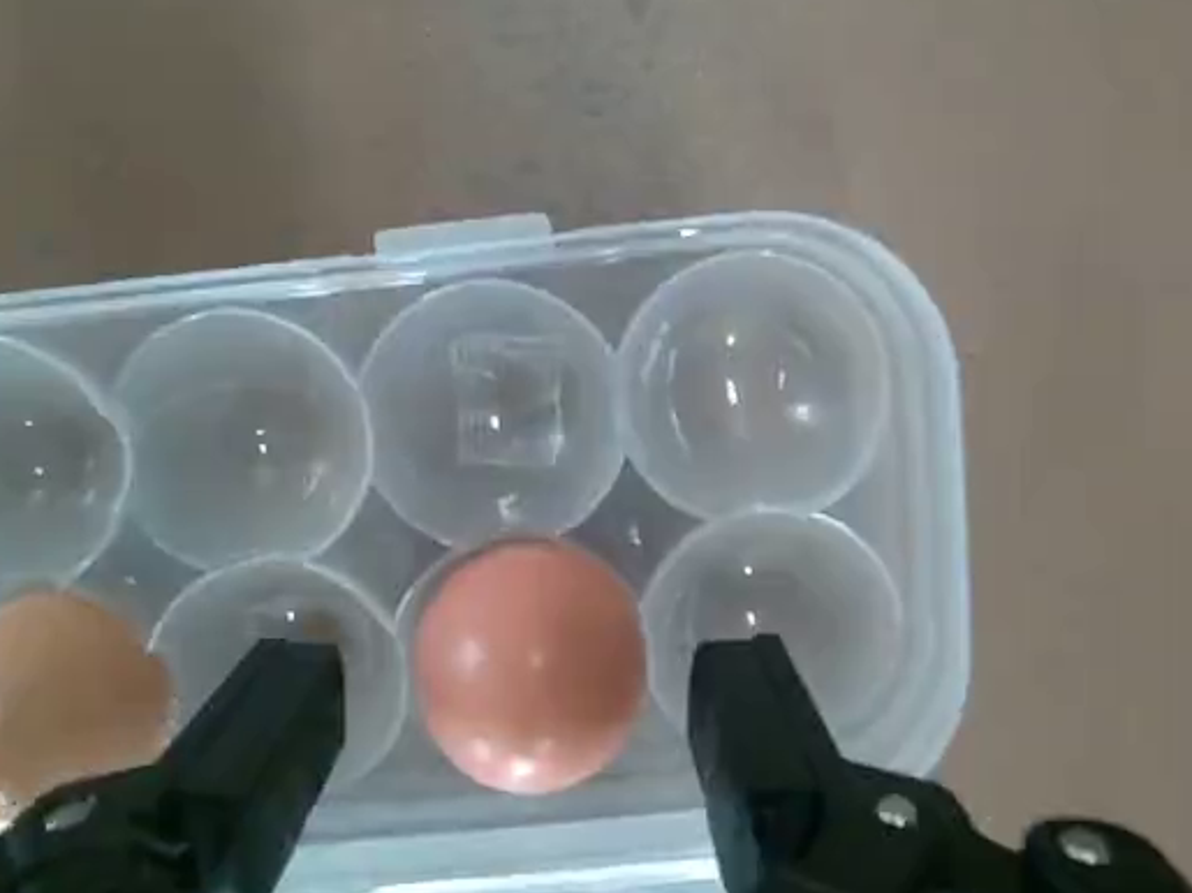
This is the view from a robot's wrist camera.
(1) So how far away from us is the egg at (528, 644) in this picture (centimeters)? Number only.
Solution: 15.0
(2) From this photo, how wide is the egg at (528, 644) (centimeters)? Number only.
Solution: 4.1
